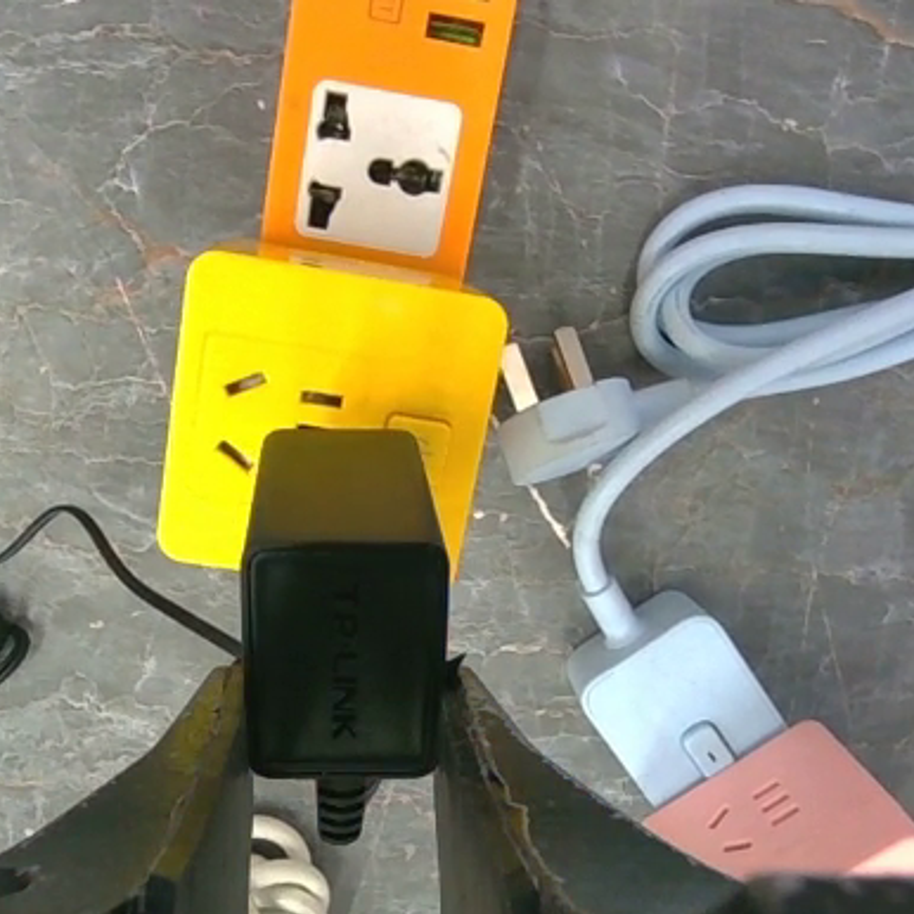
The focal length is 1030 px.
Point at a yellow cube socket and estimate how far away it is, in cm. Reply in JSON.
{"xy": [325, 342], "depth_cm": 18.5}
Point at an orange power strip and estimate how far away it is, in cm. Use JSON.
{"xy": [396, 60], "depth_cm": 22.5}
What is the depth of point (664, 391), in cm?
25.9
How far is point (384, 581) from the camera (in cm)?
12.7
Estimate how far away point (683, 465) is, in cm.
28.9
